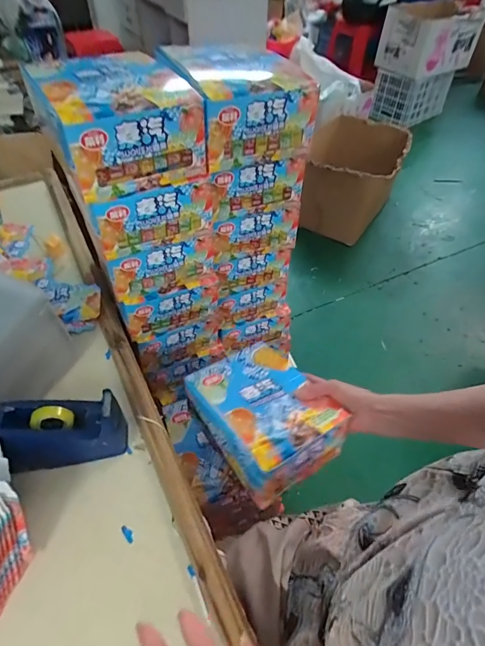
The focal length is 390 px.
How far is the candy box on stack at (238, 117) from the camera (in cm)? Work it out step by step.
Endpoints: (157, 50), (306, 151)
Physical span ≈ 24.0 cm
Apparent span = √((306 − 157)² + (151 − 50)²) = 180 px
Depth = focal length × physical span ÷ apparent span = 390 × 24.0 ÷ 180 = 52.0 cm
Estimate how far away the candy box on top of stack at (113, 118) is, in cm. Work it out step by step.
Endpoints: (33, 110), (204, 110)
Physical span ≈ 20.7 cm
Apparent span = 204 − 33 = 171 px
Depth = focal length × physical span ÷ apparent span = 390 × 20.7 ÷ 171 = 47.2 cm
